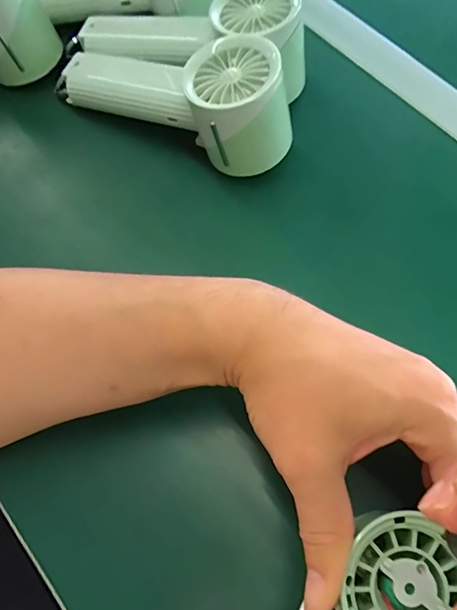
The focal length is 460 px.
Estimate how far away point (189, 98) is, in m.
0.30
